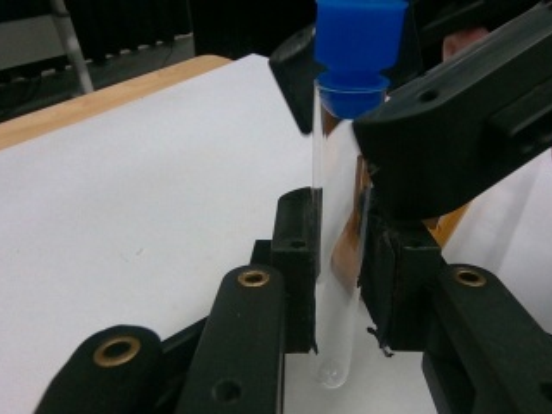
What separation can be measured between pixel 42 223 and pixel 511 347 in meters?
0.316

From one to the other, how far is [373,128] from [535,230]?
0.295 meters

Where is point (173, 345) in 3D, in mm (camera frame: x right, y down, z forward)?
(-18, 25, 68)

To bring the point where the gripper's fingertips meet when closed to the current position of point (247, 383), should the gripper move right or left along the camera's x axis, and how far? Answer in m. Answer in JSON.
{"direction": "left", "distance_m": 0.022}

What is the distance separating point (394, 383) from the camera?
195 millimetres

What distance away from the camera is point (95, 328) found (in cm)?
22.3

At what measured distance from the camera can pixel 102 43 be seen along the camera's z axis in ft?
6.939

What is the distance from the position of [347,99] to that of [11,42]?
72.96 inches

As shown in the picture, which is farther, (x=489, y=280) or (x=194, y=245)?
(x=194, y=245)

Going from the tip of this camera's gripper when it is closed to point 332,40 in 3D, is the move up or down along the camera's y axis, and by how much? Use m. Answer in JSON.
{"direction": "up", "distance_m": 0.033}

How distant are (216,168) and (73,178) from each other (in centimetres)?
12.0

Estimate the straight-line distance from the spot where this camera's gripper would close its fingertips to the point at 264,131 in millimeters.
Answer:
297

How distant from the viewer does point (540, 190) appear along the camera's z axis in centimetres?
32.6

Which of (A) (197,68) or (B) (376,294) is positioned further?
(A) (197,68)

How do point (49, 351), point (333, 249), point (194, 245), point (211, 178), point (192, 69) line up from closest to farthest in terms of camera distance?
point (333, 249)
point (49, 351)
point (194, 245)
point (211, 178)
point (192, 69)

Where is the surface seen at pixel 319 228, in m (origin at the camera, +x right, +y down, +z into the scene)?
(0.009, 0.005, 0.079)

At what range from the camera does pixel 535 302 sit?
0.235 meters

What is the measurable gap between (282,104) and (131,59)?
6.880 ft

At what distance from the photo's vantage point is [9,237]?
0.279m

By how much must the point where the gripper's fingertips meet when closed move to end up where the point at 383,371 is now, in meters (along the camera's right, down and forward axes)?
(0.041, 0.082, 0.087)

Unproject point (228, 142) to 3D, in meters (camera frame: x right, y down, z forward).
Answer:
(-0.047, -0.065, 0.379)

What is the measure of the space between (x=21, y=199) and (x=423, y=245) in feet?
1.091

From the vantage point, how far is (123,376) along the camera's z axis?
0.055 meters

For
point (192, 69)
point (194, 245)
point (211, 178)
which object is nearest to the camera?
point (194, 245)

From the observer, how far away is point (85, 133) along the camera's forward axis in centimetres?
38.8

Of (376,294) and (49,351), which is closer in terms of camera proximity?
(376,294)

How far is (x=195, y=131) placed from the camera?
0.394m
